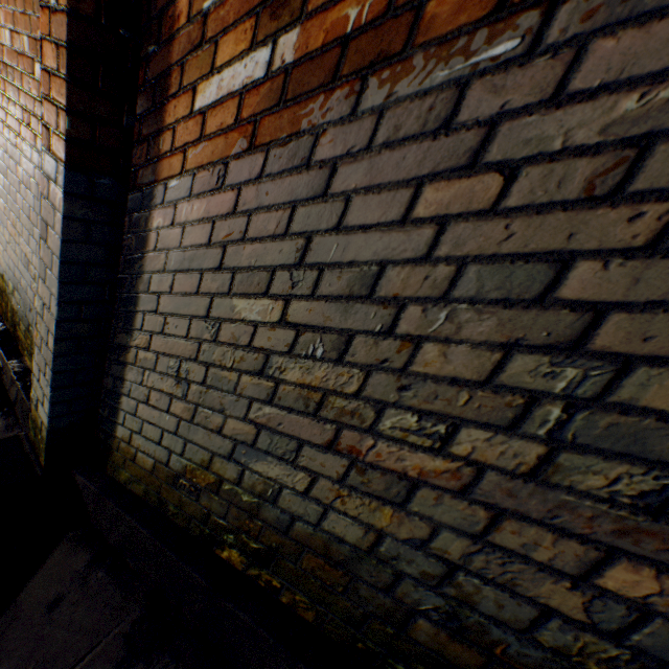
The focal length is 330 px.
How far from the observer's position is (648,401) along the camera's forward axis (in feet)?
1.73

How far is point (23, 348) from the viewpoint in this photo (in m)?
2.62

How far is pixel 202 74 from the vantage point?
1.03m

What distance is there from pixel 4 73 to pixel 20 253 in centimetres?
114

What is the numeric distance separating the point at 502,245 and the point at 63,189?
1.50 meters

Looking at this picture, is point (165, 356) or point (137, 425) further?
point (137, 425)

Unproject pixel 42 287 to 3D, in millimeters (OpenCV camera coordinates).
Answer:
(-1328, -211, 1521)

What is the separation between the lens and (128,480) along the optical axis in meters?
1.71

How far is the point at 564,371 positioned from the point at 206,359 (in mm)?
1065

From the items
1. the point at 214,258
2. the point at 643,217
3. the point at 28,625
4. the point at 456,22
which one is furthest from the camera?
the point at 28,625

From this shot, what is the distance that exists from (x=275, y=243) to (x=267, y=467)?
0.70 metres

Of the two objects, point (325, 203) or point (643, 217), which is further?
point (325, 203)

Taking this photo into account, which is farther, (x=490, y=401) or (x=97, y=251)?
(x=97, y=251)

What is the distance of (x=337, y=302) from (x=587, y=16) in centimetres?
65

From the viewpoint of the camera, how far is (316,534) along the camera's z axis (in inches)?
38.4

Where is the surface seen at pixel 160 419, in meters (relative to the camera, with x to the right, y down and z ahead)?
(-0.75, 0.37, 1.45)

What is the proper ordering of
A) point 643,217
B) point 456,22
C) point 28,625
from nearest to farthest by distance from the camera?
point 643,217, point 456,22, point 28,625

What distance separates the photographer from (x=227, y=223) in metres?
1.06

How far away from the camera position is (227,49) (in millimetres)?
956

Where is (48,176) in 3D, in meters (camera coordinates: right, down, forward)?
(-1.13, -0.62, 1.32)

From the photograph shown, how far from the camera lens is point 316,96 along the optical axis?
813 mm

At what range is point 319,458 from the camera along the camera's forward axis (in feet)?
3.08

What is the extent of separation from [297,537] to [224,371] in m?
0.58
